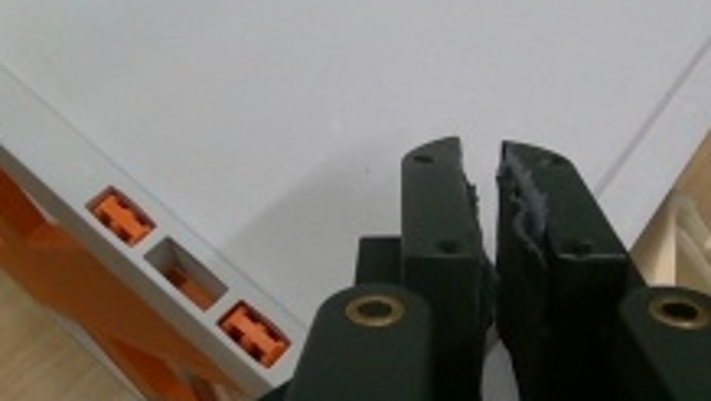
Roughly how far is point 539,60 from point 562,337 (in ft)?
0.206

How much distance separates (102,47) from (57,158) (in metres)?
0.018

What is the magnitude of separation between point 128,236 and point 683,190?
0.965 feet

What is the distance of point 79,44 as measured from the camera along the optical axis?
0.105m

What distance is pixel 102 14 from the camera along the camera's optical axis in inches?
4.30

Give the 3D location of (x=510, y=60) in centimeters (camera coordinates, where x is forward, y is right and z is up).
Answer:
(12.4, 2.8, 2.5)

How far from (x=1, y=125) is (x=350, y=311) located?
0.222 ft

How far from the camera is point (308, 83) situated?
110mm

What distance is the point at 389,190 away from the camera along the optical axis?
10.1cm

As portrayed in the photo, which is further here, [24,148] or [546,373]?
[24,148]

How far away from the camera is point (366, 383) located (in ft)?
0.207

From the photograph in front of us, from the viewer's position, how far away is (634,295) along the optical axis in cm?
7.4

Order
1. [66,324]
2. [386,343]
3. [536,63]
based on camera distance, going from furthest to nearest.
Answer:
[66,324], [536,63], [386,343]

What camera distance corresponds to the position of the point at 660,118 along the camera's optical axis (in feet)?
0.380

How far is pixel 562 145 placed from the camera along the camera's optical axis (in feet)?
0.369

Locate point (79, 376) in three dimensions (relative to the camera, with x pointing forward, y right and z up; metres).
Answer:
(0.262, -0.098, -0.063)

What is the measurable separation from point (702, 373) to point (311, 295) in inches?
1.84

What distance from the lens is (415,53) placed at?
121 mm

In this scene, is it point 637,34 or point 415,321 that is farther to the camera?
point 637,34

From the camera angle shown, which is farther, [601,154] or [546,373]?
[601,154]

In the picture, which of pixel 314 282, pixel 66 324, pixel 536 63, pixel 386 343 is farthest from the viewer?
pixel 66 324

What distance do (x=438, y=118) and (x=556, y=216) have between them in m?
0.035

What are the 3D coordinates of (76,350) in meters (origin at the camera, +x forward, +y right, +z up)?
(0.267, -0.101, -0.055)
